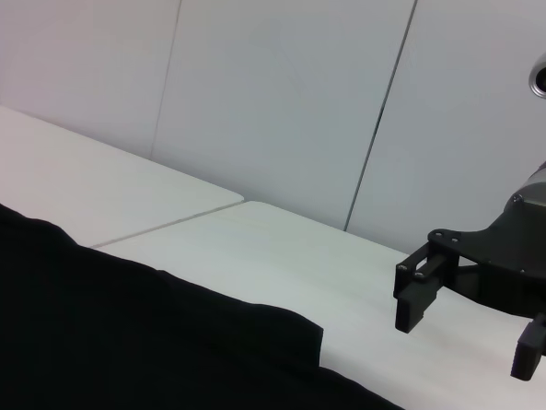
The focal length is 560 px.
**How far is the spot at pixel (340,186) from me, looking through this camera?**
89.1 cm

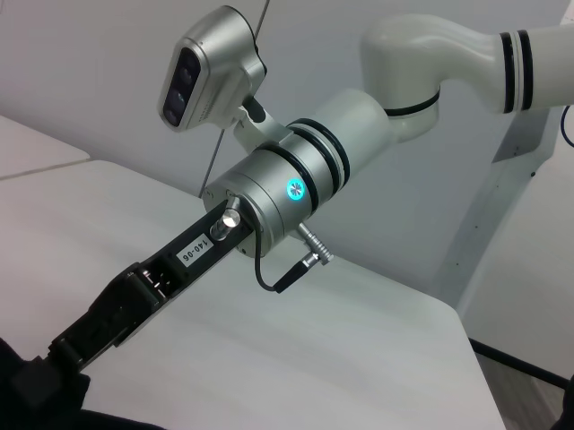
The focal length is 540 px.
**How far is the spot at pixel (144,78) from me, looking through this camera?**
81.9 cm

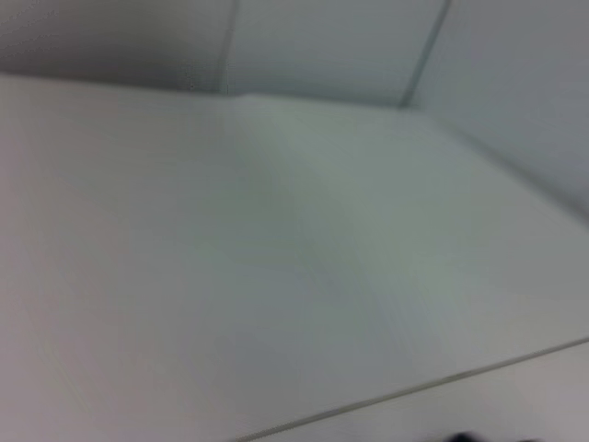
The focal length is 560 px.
**How far is the spot at pixel (470,83) from me, looking through this camera?**
97.8 cm

